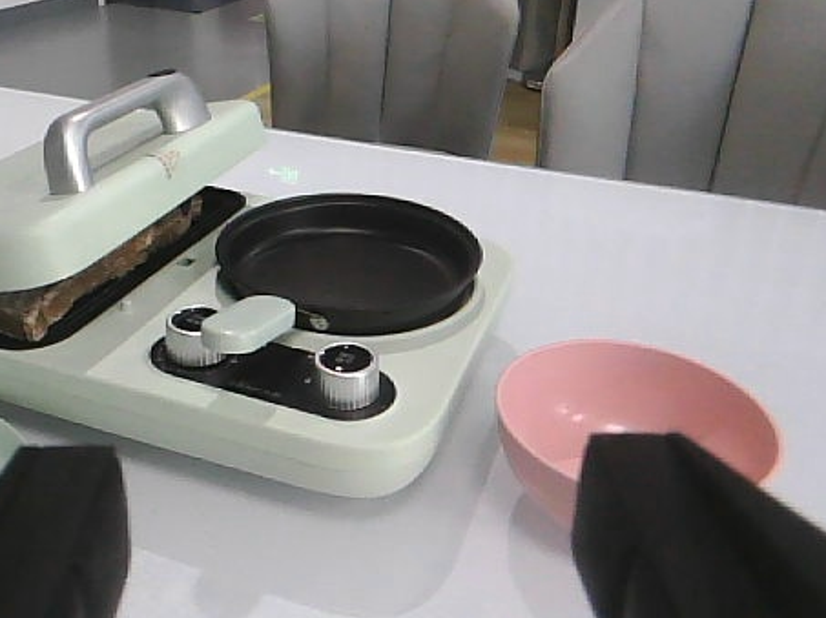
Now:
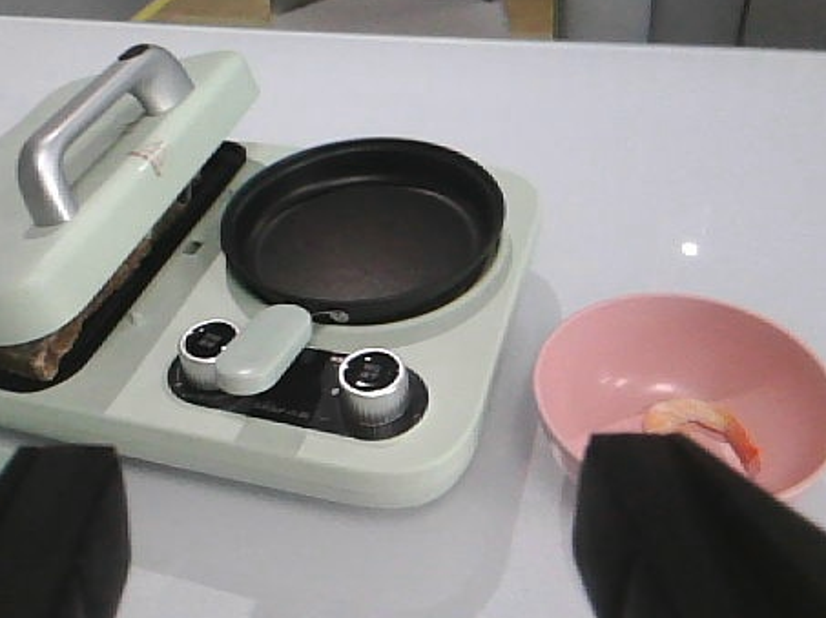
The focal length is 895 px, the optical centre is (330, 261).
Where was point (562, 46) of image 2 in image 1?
[544, 172]
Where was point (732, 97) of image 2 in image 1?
[693, 226]
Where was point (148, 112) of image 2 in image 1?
[166, 130]
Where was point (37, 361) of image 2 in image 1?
[28, 318]
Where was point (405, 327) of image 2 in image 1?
[379, 340]
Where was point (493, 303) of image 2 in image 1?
[464, 330]
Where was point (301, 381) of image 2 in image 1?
[277, 370]
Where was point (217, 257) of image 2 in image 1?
[209, 272]
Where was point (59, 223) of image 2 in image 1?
[74, 192]
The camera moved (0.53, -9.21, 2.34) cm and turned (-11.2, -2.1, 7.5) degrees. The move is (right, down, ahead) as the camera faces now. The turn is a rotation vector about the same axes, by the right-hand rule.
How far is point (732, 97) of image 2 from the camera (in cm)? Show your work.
In image 1: (693, 226)
Lens distortion: small
Corrected for the turn = (693, 226) rotated by (11.2, 2.1, -7.5) degrees = (725, -7)
Shift in y = -7 − 97 = -104 px
Pixels from centre = -7 − 261 = -268 px
Depth = (focal length × move down − pixels from centre × move ahead) ÷ shift = (895 × (-9.21) − (-268) × 2.34) ÷ (-104) = (-8242.95 − (-627.12)) ÷ (-104) = -7615.83 ÷ (-104) = 73.2 cm
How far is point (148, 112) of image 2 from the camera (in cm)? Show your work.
In image 1: (166, 130)
Lens distortion: small
Corrected for the turn = (166, 130) rotated by (11.2, 2.1, -7.5) degrees = (165, -33)
Shift in y = -33 − 112 = -145 px
Pixels from centre = -33 − 261 = -294 px
Depth = (focal length × move down − pixels from centre × move ahead) ÷ shift = (895 × (-9.21) − (-294) × 2.34) ÷ (-145) = (-8242.95 − (-687.96)) ÷ (-145) = -7554.99 ÷ (-145) = 52.1 cm
